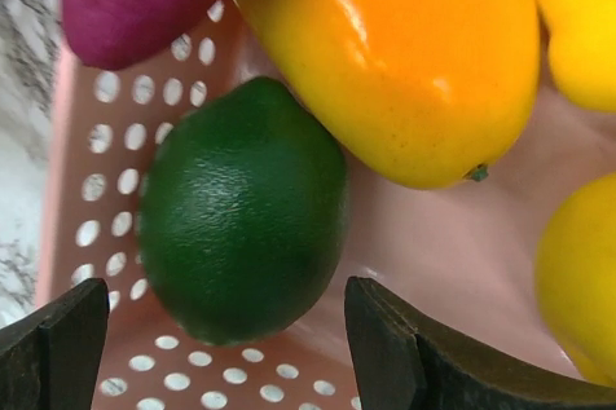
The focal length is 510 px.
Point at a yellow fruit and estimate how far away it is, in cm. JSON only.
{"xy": [395, 17], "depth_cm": 12.3}
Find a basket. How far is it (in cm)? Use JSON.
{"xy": [174, 396], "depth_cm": 16.8}
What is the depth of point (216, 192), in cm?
14.4
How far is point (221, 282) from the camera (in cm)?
14.7
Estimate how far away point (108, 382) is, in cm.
16.7
